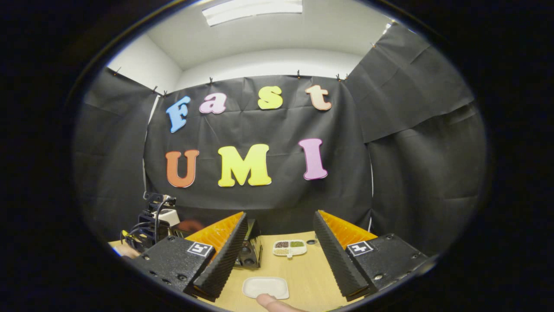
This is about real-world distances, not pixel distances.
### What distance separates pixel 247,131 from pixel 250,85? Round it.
51 cm

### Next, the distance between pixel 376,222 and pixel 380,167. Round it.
45 cm

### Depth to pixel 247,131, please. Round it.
95 cm

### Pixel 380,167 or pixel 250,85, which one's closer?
pixel 380,167

